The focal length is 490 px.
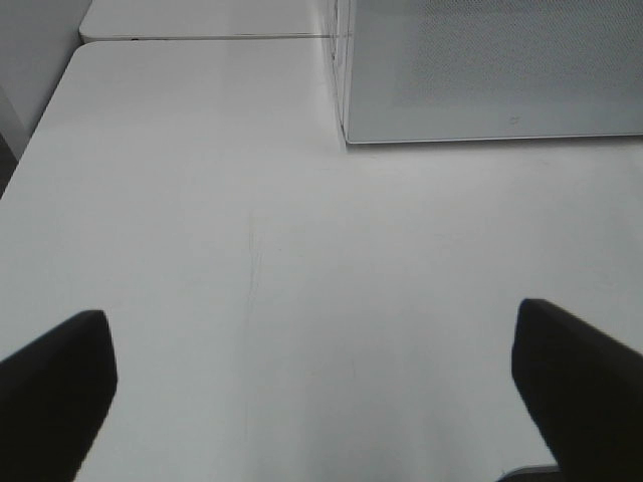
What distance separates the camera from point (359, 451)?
34.0cm

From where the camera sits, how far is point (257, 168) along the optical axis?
1.790ft

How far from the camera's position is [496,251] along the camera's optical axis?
458 mm

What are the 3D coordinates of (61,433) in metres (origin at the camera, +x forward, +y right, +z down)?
(0.098, -0.051, 0.042)

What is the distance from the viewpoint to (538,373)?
112 millimetres

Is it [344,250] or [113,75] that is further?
[113,75]

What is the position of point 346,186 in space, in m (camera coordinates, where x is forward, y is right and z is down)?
(0.523, 0.028, -0.035)

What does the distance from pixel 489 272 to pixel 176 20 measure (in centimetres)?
64.9

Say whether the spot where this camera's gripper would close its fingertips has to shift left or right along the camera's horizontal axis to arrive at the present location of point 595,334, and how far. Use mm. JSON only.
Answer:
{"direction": "right", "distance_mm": 55}

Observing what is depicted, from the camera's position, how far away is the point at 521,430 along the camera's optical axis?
1.147ft

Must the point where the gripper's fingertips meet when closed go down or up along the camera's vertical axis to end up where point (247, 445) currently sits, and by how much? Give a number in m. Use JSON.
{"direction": "down", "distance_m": 0.124}

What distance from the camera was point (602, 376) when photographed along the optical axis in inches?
3.52

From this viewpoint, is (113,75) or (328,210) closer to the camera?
(328,210)

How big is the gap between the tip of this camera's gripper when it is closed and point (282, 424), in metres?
0.261

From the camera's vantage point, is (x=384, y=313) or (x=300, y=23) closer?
(x=384, y=313)

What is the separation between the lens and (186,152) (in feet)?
1.859

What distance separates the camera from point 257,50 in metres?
0.728

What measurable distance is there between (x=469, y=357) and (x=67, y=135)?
0.506m

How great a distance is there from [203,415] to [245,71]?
0.477 m

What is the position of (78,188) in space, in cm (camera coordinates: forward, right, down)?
(52.6, -25.3, -3.2)

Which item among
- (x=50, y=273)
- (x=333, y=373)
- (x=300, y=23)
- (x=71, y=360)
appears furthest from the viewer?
(x=300, y=23)

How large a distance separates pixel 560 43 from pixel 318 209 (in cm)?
28.1

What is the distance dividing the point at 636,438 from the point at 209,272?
0.397 meters

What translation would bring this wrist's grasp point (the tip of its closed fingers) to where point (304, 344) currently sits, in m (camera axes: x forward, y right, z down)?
(0.275, -0.012, 0.069)

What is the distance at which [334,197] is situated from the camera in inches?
20.18

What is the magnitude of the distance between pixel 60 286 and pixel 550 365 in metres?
0.432

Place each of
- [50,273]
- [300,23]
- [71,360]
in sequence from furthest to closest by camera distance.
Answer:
[300,23] → [50,273] → [71,360]
